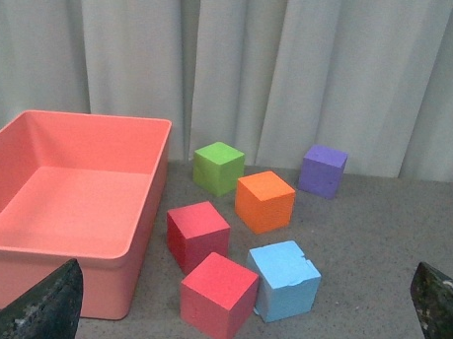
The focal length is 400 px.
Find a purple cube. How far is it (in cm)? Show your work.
Location: (323, 163)
Opposite edges: (314, 193), (329, 148)
Span in the image = √((329 - 314)² + (193 - 148)²) = 47 px
Actual span ≈ 7.9 cm
Distance = focal length × actual span / span in the image = 400 × 7.9 / 47 = 67.2 cm
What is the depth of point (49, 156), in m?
0.67
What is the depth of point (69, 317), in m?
0.09
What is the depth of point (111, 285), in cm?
38.2
